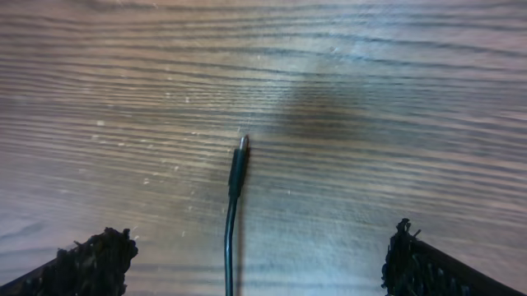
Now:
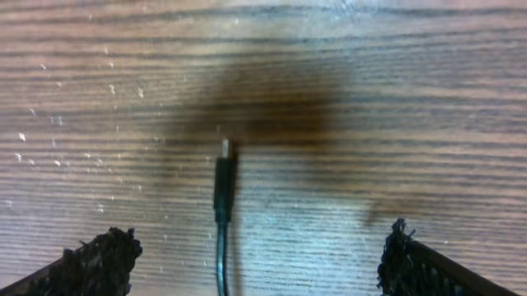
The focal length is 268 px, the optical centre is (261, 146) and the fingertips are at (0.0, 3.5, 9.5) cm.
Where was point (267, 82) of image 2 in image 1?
[275, 100]
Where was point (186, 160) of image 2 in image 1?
[213, 151]
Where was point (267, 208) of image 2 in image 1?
[268, 192]
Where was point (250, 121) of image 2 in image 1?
[263, 126]
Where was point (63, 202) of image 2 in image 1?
[119, 174]
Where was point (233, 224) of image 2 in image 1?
[242, 201]
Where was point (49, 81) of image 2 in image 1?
[126, 86]
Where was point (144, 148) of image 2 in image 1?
[183, 139]
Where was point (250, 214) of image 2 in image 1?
[255, 195]
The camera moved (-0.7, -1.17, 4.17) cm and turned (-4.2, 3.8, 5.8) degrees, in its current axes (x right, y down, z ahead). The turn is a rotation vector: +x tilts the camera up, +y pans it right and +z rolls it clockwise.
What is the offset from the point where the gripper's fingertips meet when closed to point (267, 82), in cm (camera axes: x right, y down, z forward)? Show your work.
Same point in image 1: (275, 100)
Lens distortion: small
Without the rotation = (275, 100) rotated by (4.2, -3.8, -5.8) degrees = (252, 79)
Parallax in x = 252 - 267 = -15 px
Pixels from centre = 252 - 261 = -9 px
Depth = (focal length * move right - pixels from centre * move ahead) / parallax = (268 * (-0.7) - (-9) * 4.17) / (-15) = (-187.6 - (-37.53)) / (-15) = -150.07 / (-15) = 10.0 cm
Right of the camera = (x - centre x) * depth / focal length = (267 - 261) * 10.0 / 268 = 0.2 cm
Down from the camera = (y - centre y) * depth / focal length = (82 - 146) * 10.0 / 268 = -2.4 cm
From the fingertips = (right, down, depth) - fingertips = (0.2, -2.4, 10.0) - (0.0, 3.5, 9.5) = (0.2, -5.9, 0.5) cm
Between the fingers? no
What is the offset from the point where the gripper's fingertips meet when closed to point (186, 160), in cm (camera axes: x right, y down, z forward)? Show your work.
Same point in image 1: (213, 151)
Lens distortion: small
Without the rotation = (213, 151) rotated by (4.2, -3.8, -5.8) degrees = (194, 137)
Parallax in y = 137 - 160 = -23 px
Pixels from centre = 137 - 146 = -9 px
Depth = (focal length * move down - pixels from centre * move ahead) / parallax = (268 * (-1.17) - (-9) * 4.17) / (-23) = (-313.56 - (-37.53)) / (-23) = -276.03 / (-23) = 12.0 cm
Right of the camera = (x - centre x) * depth / focal length = (186 - 261) * 12.0 / 268 = -3.4 cm
Down from the camera = (y - centre y) * depth / focal length = (160 - 146) * 12.0 / 268 = 0.6 cm
From the fingertips = (right, down, depth) - fingertips = (-3.4, 0.6, 12.0) - (0.0, 3.5, 9.5) = (-3.4, -2.9, 2.5) cm
Between the fingers? no
